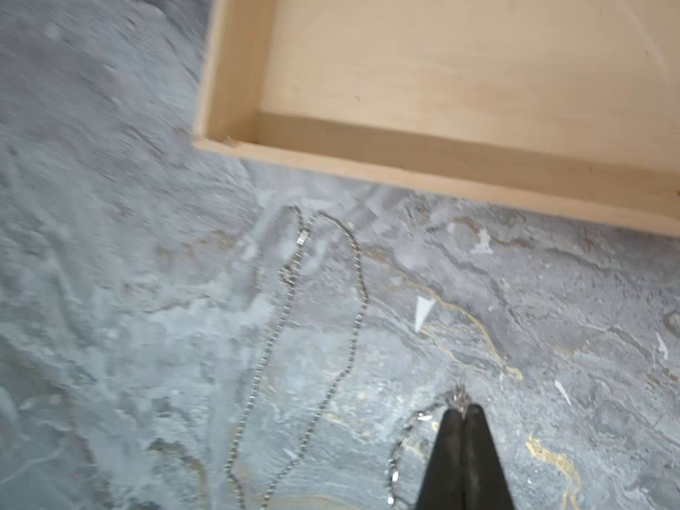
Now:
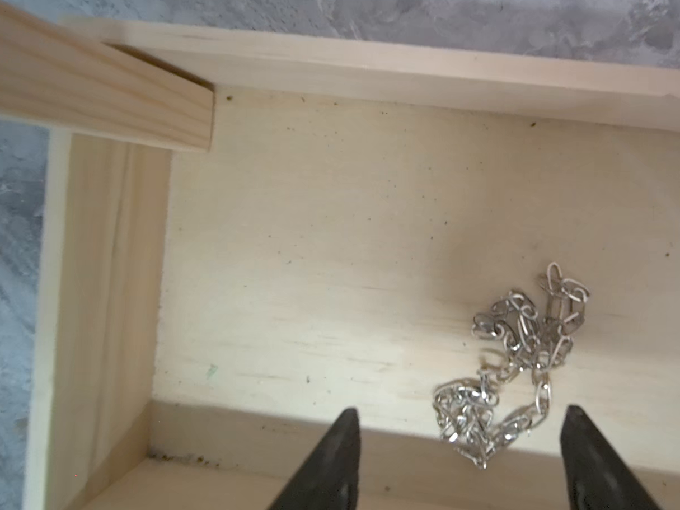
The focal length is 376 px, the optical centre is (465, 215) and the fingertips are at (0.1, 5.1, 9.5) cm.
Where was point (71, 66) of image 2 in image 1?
out of view
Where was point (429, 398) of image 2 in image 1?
[434, 111]
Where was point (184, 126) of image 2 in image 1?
out of view
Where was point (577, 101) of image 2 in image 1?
out of view
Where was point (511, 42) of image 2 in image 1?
out of view
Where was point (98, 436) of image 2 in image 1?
[233, 105]
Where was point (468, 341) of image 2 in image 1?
[463, 71]
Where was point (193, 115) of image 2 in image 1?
out of view
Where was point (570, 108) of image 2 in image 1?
out of view
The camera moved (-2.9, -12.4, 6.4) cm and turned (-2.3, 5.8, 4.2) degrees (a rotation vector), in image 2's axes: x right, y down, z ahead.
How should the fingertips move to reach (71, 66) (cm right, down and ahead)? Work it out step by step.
In image 1: out of view, so can't triangulate
Depth ≈ 9.5 cm
Right of the camera ≈ -10.0 cm
Down from the camera ≈ -3.5 cm
Offset = (right, down, depth) − fingertips = (-10.0, -3.5, 9.5) − (0.1, 5.1, 9.5) = (-10.1, -8.6, 0.0) cm
Between the fingers? no
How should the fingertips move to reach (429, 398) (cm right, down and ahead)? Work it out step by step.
In image 1: (434, 111)
Lens distortion: small
Corrected for the turn = (434, 111) rotated by (2.3, -5.8, -4.2) degrees = (386, 97)
Shift in y = 97 − 398 = -301 px
Pixels from centre = 97 − 215 = -118 px
Depth = (focal length × move down − pixels from centre × move ahead) / shift = (376 × (-12.4) − (-118) × 6.4) / (-301) = (-4662.4 − (-755.2)) / (-301) = -3907.2 / (-301) = 13.0 cm
Right of the camera ≈ -1.2 cm
Down from the camera ≈ 5.9 cm
Offset = (right, down, depth) − fingertips = (-1.2, 5.9, 13.0) − (0.1, 5.1, 9.5) = (-1.3, 0.8, 3.5) cm
Between the fingers? no
